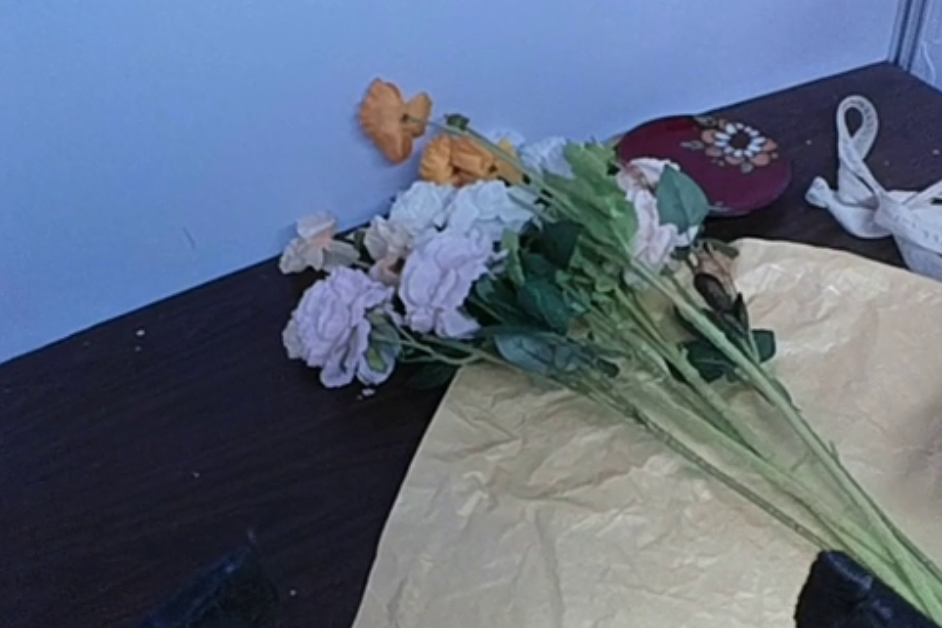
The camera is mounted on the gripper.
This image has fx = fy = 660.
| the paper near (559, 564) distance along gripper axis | 0.16 m |
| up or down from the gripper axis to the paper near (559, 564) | Down |
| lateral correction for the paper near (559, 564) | Right |
